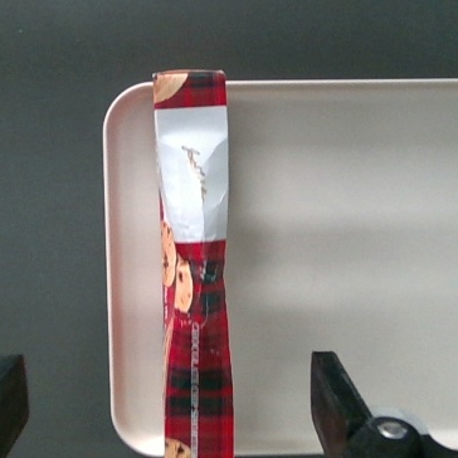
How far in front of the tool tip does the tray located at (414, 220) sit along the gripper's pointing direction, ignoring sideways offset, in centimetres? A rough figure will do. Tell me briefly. 20 cm or so.
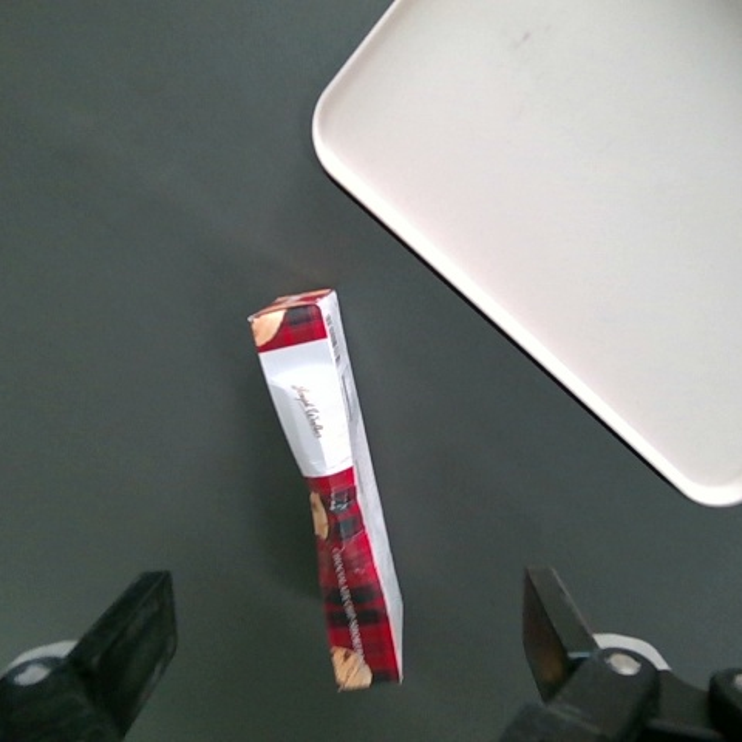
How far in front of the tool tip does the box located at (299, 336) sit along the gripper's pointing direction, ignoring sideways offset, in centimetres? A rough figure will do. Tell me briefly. 19 cm or so.
